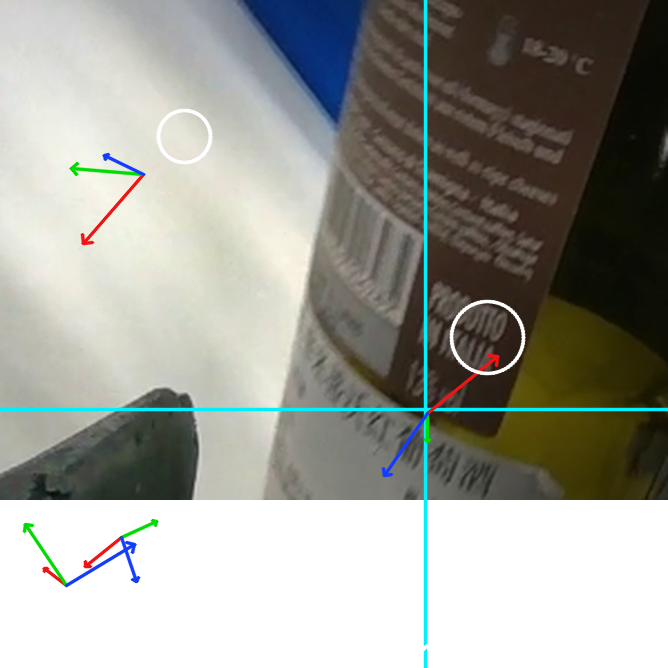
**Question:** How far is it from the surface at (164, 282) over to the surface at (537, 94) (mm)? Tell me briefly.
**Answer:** It comes to 168 mm.

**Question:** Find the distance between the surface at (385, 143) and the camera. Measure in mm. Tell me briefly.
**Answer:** Its depth is about 126 mm.

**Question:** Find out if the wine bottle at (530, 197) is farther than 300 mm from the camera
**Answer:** No

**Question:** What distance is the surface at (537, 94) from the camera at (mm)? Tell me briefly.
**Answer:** Maybe 110 mm.

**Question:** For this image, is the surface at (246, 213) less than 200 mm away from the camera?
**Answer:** No

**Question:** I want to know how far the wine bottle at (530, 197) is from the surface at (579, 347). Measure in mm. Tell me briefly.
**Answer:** I'd say 21 mm.

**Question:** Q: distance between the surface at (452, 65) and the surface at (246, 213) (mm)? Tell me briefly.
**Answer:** It comes to 171 mm.

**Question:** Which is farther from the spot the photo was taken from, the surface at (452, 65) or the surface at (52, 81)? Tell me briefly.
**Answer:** The surface at (52, 81) is further.

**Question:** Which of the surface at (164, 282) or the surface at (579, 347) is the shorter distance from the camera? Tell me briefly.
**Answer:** The surface at (579, 347) is the nearer one.

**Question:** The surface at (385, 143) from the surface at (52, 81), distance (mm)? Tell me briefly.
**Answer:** About 164 mm, straight-line.

